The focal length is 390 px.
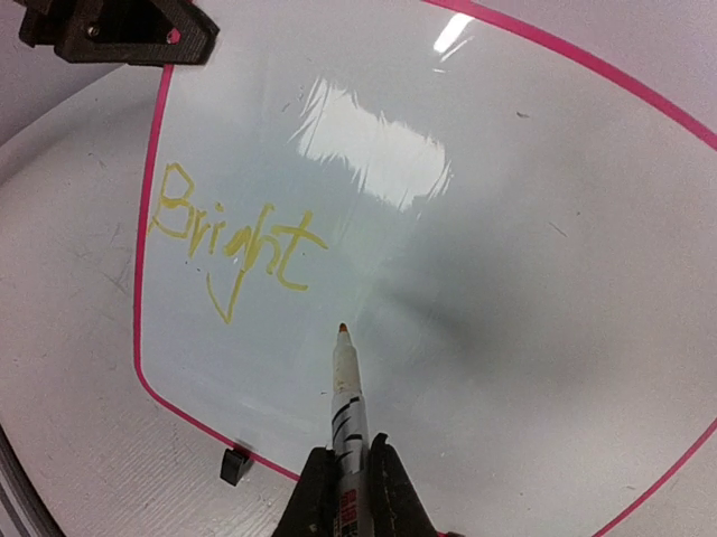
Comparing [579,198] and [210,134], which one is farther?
[210,134]

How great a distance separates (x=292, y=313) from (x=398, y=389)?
63mm

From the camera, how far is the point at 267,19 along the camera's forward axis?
0.137m

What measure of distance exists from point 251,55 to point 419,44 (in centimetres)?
7.1

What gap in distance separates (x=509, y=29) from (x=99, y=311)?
1.198 ft

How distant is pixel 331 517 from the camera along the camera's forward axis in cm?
7.3

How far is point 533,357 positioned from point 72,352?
0.354 metres

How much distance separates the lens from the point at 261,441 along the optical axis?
22.9 cm

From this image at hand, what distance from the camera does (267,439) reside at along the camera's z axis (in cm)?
22.5

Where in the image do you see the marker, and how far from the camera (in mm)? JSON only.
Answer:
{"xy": [350, 415], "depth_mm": 99}

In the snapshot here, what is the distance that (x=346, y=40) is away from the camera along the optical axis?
13.2cm

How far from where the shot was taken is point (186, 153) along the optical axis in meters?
0.171

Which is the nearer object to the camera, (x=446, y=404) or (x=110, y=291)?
(x=446, y=404)

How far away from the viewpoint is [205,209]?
178mm

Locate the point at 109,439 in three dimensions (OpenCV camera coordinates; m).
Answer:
(-0.194, 0.136, 0.248)

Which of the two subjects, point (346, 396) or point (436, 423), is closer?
point (346, 396)

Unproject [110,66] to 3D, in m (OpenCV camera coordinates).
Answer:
(-0.394, -0.334, 0.488)

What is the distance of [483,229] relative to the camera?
0.144 m
